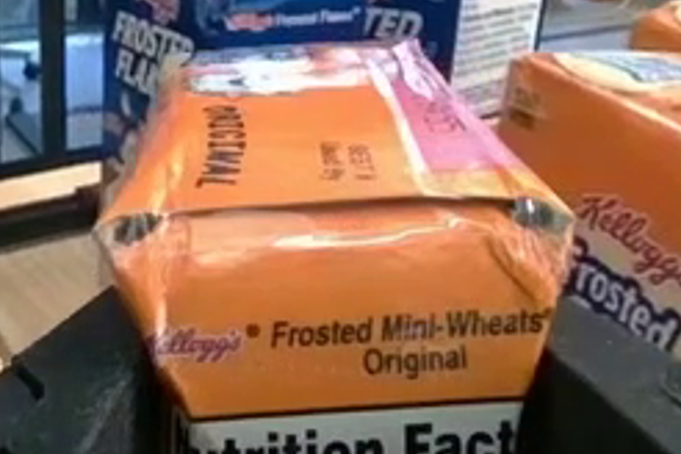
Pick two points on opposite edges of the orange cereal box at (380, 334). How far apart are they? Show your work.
Actual span ≈ 3.4 cm
Endpoints: (149, 343), (547, 329)
Span in pixels = sqrt((547 - 149)^2 + (343 - 329)^2) = 398 px
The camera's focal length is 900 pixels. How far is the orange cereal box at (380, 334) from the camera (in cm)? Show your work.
Distance from the camera = focal length * actual span / span in pixels = 900 * 3.4 / 398 = 7.7 cm
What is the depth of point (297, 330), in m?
0.075
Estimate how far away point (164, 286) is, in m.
0.075
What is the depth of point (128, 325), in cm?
8.3
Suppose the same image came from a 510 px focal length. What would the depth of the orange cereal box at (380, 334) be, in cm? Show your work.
Distance from the camera = focal length * actual span / span in pixels = 510 * 3.4 / 398 = 4.4 cm
